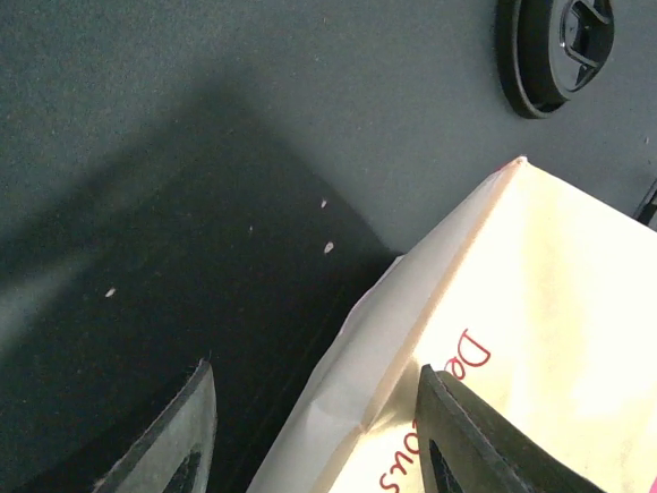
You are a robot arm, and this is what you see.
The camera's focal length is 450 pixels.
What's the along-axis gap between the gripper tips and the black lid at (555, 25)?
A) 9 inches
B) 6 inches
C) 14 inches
B)
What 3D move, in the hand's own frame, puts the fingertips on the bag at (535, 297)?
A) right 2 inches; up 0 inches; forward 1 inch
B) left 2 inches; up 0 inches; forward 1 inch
A)
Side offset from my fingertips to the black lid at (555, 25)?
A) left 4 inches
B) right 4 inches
B)
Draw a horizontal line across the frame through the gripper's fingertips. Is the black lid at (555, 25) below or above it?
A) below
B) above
B)
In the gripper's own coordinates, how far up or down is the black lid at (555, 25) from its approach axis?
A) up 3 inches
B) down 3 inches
A)
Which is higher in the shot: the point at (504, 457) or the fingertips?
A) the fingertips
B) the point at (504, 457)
A)
